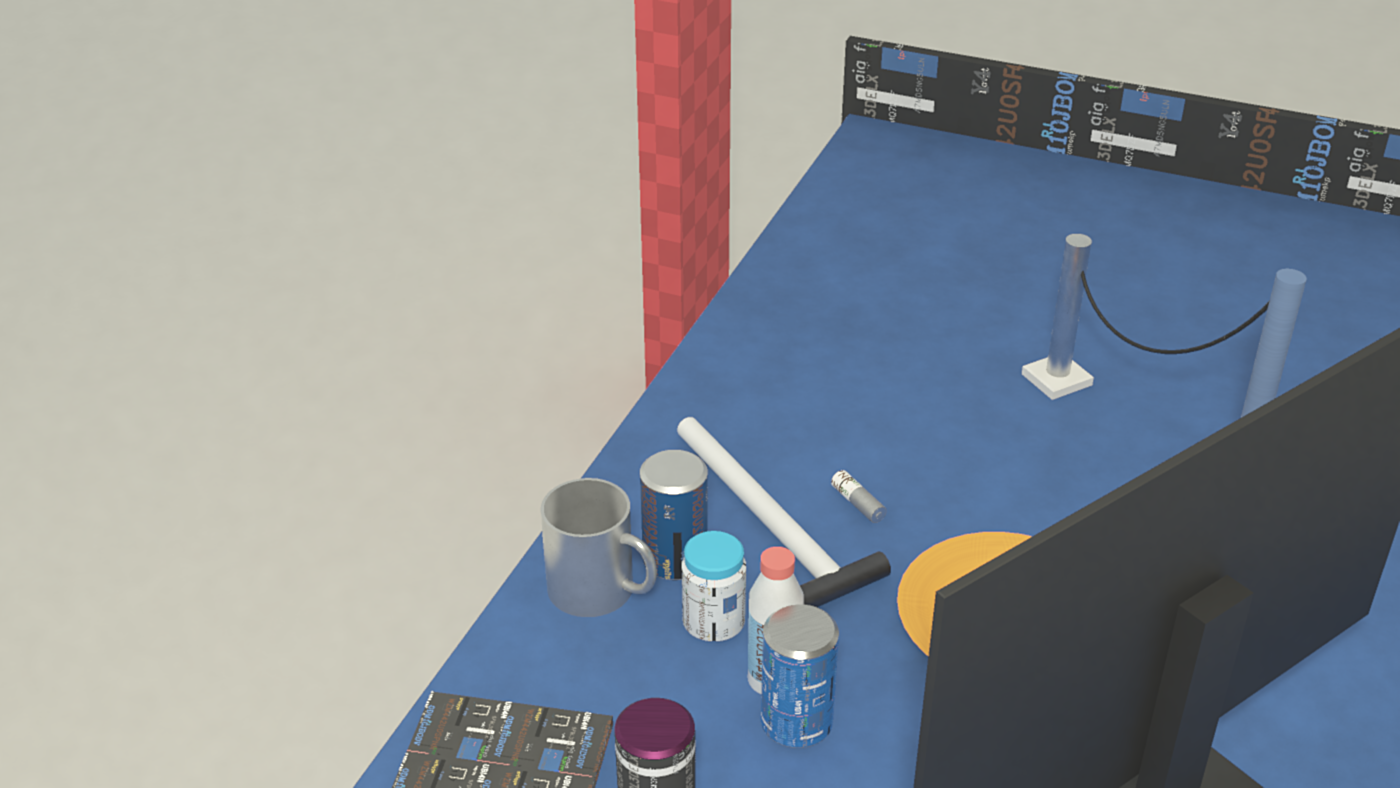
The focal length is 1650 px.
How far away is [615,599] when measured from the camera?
1614 mm

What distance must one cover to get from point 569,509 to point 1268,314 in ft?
2.290

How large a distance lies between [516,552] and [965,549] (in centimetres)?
137.4

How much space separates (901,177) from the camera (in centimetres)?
230.3

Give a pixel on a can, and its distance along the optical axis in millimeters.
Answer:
[798, 675], 1420 millimeters

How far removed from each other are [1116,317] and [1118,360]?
9.1 cm

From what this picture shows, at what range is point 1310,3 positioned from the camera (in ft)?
15.571

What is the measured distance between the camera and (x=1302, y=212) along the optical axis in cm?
222.3

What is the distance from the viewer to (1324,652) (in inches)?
61.94

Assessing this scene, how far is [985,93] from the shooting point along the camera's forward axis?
2.349 metres

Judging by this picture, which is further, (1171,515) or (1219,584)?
(1219,584)

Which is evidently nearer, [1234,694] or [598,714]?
[1234,694]

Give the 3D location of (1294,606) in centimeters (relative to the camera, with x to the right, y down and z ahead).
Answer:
(49.6, 17.7, 137.5)

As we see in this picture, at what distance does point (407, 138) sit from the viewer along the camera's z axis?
13.509ft

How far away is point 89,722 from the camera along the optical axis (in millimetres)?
2590

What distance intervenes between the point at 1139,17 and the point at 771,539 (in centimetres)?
341.8

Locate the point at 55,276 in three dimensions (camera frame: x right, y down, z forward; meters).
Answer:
(-1.416, -0.258, 3.618)

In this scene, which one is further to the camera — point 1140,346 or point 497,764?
point 1140,346
